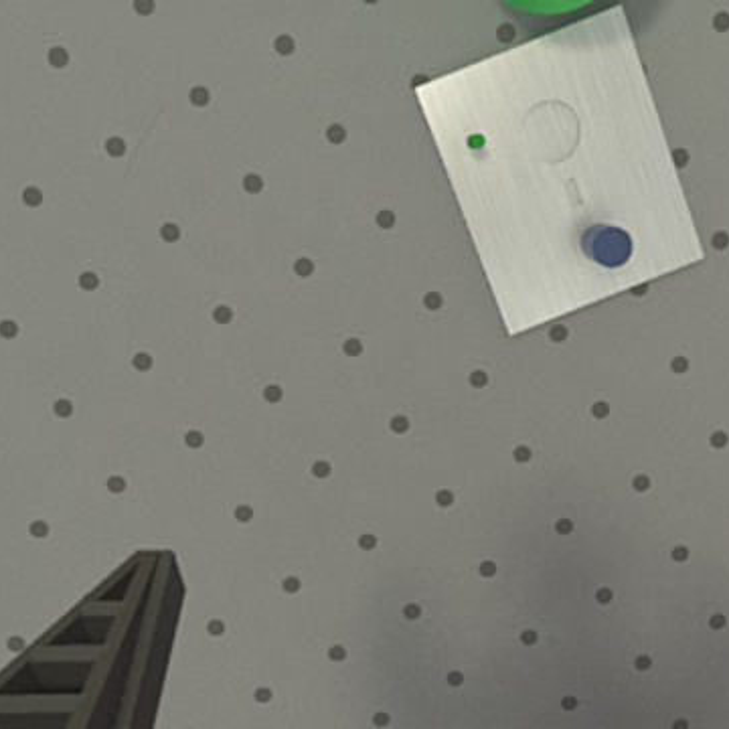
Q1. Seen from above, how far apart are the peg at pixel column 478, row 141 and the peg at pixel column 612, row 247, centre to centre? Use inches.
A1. around 3.0 in

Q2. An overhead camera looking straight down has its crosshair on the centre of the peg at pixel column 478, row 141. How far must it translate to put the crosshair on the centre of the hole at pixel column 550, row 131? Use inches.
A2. around 1.4 in

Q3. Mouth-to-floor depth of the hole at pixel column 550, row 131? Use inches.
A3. around 0.2 in

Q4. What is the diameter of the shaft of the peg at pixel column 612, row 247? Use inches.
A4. around 0.7 in

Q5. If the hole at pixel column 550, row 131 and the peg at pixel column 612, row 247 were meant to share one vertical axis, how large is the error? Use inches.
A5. around 2.2 in

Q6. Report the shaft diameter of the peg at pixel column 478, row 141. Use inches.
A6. around 0.3 in

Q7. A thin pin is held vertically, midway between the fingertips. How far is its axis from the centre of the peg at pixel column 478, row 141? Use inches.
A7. around 2.6 in

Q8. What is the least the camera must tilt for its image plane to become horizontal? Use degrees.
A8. around 12 degrees

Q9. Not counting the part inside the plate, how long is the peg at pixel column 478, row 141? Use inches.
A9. around 0.8 in

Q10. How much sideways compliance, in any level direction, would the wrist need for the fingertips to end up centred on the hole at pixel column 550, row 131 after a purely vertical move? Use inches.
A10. around 3.5 in

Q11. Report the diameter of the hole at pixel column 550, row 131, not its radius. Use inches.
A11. around 1.1 in

